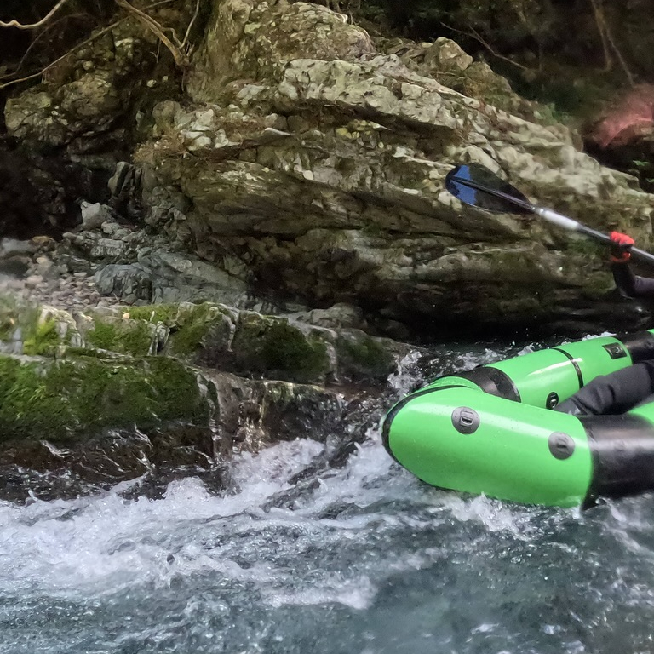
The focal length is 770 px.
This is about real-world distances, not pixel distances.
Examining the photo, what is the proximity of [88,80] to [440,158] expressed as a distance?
3.86m

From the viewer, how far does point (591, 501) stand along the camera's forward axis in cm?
357

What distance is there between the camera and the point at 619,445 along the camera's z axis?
11.7 feet

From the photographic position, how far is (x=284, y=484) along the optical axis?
13.7 feet

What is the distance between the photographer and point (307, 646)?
2.89 m

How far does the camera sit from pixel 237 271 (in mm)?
6628

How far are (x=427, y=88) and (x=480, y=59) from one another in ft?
5.02

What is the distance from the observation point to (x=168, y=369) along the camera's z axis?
4.33 metres

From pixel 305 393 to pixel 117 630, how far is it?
1.95 meters

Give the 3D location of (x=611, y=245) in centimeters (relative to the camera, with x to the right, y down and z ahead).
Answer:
(184, -53, 483)

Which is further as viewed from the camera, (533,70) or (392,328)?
(533,70)

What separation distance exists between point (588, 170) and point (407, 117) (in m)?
1.50

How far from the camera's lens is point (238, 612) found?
3085 millimetres

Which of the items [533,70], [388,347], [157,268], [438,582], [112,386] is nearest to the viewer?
[438,582]

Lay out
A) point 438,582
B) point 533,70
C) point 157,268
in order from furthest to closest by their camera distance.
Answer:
1. point 533,70
2. point 157,268
3. point 438,582

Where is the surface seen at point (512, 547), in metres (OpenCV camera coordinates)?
(0.85, 1.01, 3.45)

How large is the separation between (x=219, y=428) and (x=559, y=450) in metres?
1.85

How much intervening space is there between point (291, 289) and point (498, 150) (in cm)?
204

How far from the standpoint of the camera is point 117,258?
6794 millimetres

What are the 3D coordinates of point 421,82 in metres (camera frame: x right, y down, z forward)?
(0.72, -1.82, 5.74)

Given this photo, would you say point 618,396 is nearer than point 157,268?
Yes

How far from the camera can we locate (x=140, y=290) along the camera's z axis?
6.46m

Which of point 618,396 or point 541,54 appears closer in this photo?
point 618,396
